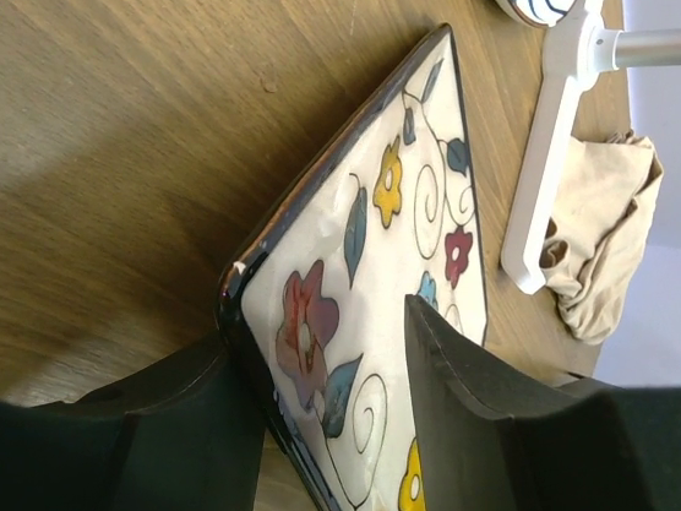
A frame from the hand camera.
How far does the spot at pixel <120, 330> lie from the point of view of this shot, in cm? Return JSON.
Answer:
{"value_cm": 15}
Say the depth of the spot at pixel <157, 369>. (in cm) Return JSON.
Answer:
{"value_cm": 9}
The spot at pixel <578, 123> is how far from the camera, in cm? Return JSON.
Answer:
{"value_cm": 44}
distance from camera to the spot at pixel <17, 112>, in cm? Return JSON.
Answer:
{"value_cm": 12}
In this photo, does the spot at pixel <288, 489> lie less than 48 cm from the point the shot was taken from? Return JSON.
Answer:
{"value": true}
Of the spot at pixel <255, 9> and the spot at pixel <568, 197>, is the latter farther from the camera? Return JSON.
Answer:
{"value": true}
